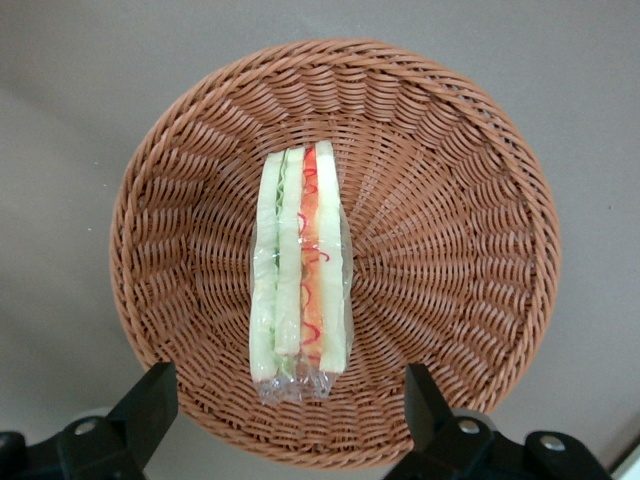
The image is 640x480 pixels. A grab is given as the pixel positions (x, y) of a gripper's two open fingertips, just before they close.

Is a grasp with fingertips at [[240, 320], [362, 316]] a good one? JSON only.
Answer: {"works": true}

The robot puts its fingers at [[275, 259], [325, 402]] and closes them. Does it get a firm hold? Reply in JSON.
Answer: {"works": false, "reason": "slips"}

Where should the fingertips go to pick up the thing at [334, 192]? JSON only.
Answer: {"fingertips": [[234, 308], [366, 296]]}

